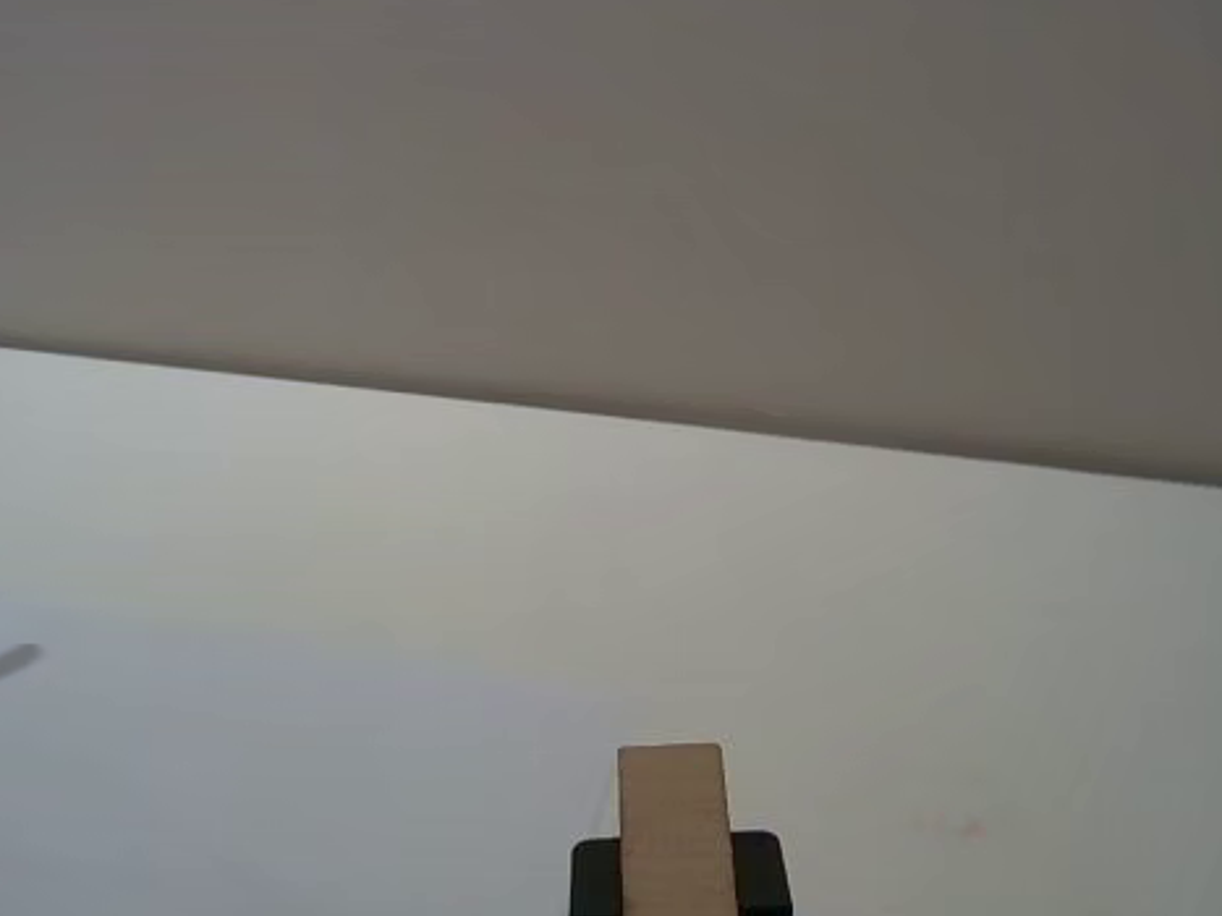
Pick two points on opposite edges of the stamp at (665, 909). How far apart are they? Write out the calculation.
Real size ≈ 1.7 cm
Endpoints: (622, 912), (740, 905)
Apparent size = sqrt((740 - 622)^2 + (912 - 905)^2) = 118 px
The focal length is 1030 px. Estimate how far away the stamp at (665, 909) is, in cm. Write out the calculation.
Distance from the camera = focal length * real size / apparent size = 1030 * 1.7 / 118 = 14.8 cm
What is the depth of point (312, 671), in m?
0.314
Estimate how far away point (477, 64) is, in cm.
34.9
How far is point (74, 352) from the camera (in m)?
0.471
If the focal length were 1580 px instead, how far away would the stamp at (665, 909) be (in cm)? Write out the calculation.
Distance from the camera = focal length * real size / apparent size = 1580 * 1.7 / 118 = 22.8 cm
